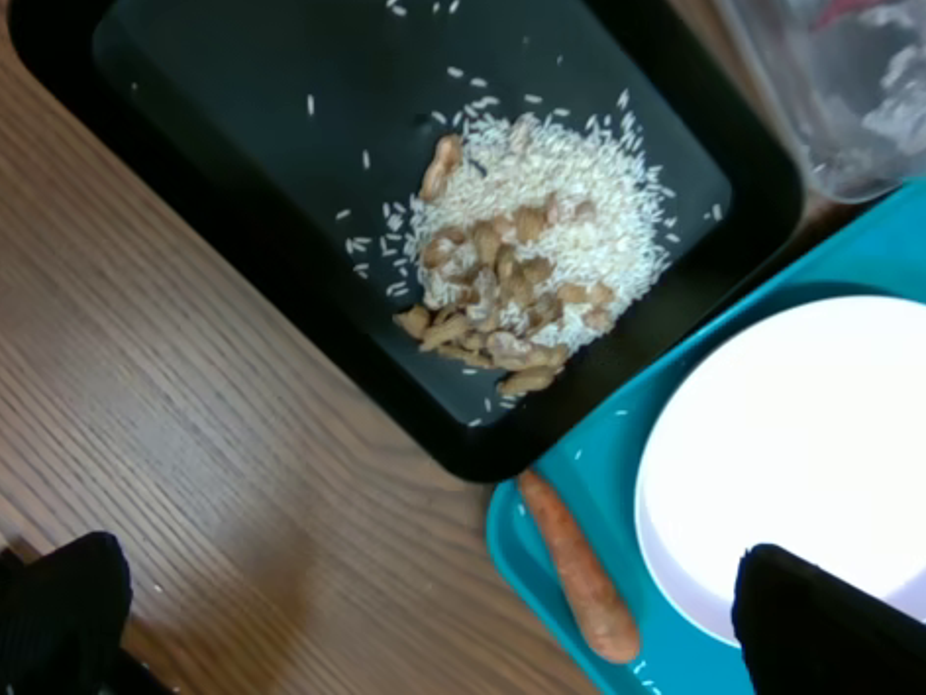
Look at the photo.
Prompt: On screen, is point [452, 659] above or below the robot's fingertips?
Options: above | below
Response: below

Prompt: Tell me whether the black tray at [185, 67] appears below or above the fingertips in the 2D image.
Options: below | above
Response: above

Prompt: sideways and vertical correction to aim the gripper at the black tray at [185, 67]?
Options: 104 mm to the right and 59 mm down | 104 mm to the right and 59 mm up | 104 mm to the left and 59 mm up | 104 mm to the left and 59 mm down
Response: 104 mm to the left and 59 mm up

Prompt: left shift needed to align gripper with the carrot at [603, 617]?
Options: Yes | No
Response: No

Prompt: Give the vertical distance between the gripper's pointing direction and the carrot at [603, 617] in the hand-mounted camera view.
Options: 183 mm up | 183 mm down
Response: 183 mm down

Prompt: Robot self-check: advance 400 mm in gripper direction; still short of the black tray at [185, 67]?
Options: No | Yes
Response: No

